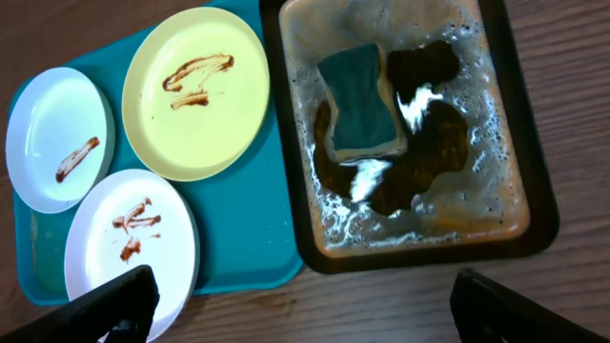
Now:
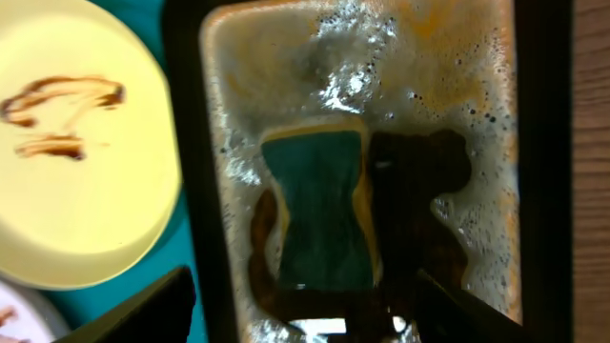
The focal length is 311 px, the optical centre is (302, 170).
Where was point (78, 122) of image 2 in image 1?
[206, 82]
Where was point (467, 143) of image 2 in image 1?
[452, 46]
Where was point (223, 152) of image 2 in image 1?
[294, 82]
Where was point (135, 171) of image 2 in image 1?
[239, 106]
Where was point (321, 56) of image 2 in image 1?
[351, 13]
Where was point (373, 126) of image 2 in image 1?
[388, 48]
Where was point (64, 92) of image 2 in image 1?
[199, 66]
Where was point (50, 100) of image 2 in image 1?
[191, 73]
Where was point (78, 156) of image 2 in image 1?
[205, 103]
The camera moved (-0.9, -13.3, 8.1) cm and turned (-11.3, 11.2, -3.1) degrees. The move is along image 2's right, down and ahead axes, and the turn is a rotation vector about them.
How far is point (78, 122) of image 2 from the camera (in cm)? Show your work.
Same point in image 1: (206, 82)
Lens distortion: small
With the camera's turn undone = (206, 82) rotated by (11.3, -11.2, 3.1) degrees = (130, -9)
Disparity in y = -9 - 122 = -131 px
Pixels from centre = -9 - 170 = -179 px
Depth = (focal length * move down - pixels from centre * move ahead) / disparity = (311 * (-13.3) - (-179) * 8.1) / (-131) = (-4136.3 - (-1449.9)) / (-131) = -2686.4 / (-131) = 20.5 cm
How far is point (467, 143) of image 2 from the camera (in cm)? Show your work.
Same point in image 1: (452, 46)
Lens distortion: small
With the camera's turn undone = (452, 46) rotated by (11.3, -11.2, 3.1) degrees = (401, -12)
Disparity in y = -12 - 143 = -155 px
Pixels from centre = -12 - 170 = -182 px
Depth = (focal length * move down - pixels from centre * move ahead) / disparity = (311 * (-13.3) - (-182) * 8.1) / (-155) = (-4136.3 - (-1474.2)) / (-155) = -2662.1 / (-155) = 17.2 cm
